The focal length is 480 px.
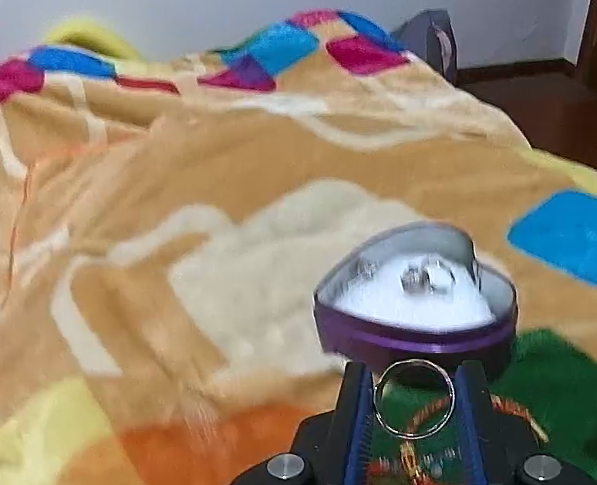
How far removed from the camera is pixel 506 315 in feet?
0.650

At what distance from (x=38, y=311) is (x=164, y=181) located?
0.134 m

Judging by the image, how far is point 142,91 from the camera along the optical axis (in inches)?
22.33

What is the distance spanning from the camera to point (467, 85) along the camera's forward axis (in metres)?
1.817

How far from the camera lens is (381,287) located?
0.251 meters

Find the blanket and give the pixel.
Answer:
(121, 238)

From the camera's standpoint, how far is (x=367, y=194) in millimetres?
345

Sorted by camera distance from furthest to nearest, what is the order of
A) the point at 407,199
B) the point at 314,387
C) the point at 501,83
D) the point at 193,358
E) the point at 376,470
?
the point at 501,83 → the point at 407,199 → the point at 193,358 → the point at 314,387 → the point at 376,470

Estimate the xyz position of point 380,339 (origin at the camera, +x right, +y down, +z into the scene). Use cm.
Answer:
(3.7, 4.4, 21.1)

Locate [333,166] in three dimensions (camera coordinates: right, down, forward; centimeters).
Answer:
(2.6, -5.8, 36.1)

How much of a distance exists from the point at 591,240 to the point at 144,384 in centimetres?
28.6

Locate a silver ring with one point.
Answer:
(413, 398)

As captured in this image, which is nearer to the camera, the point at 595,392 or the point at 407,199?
the point at 595,392

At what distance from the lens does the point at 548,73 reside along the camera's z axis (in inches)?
76.50

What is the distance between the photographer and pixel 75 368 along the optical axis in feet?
0.786

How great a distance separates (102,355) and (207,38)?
134.0 centimetres

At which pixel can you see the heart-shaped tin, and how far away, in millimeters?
(416, 311), 231 millimeters

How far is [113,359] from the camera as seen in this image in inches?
9.52

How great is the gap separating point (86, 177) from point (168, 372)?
0.294 metres

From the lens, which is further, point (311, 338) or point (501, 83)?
point (501, 83)
